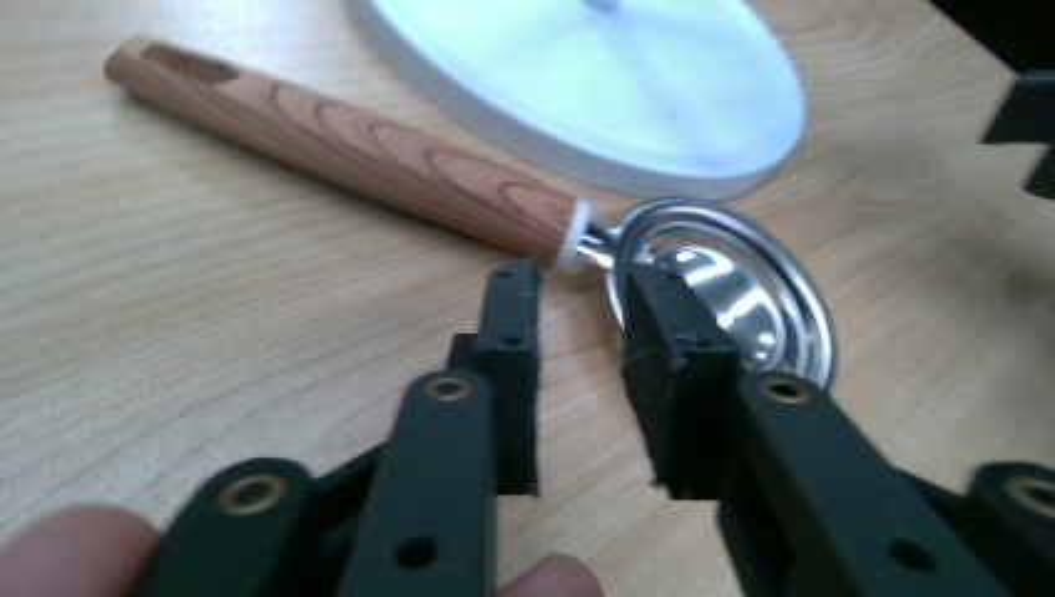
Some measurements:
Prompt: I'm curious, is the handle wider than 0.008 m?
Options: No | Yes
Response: Yes

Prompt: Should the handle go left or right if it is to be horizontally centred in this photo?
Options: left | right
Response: right

